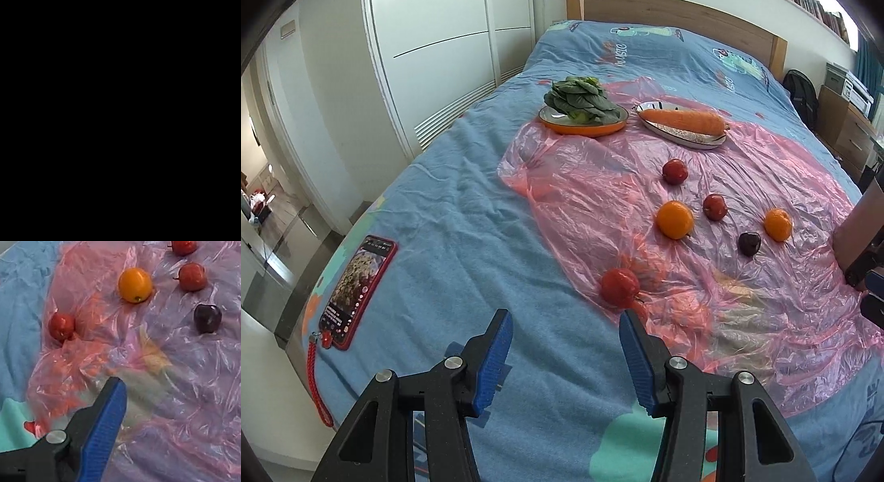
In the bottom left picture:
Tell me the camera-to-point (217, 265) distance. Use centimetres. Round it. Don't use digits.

thirty-one centimetres

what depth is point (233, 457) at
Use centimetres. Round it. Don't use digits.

nineteen centimetres

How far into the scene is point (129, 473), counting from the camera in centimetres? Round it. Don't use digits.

twenty-one centimetres

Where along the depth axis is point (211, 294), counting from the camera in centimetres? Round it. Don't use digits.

twenty-nine centimetres

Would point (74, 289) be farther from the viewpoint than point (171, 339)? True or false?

true

